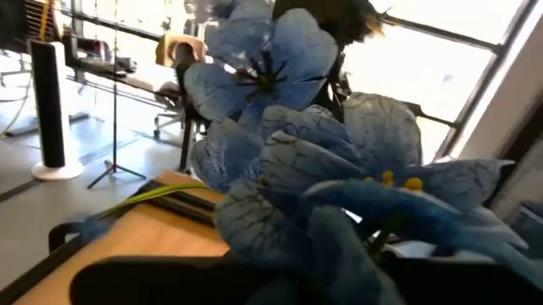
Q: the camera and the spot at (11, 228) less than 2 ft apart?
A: no
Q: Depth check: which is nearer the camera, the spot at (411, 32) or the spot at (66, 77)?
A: the spot at (66, 77)
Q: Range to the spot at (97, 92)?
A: 11.7 ft
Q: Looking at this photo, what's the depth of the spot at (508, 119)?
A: 8.8 ft
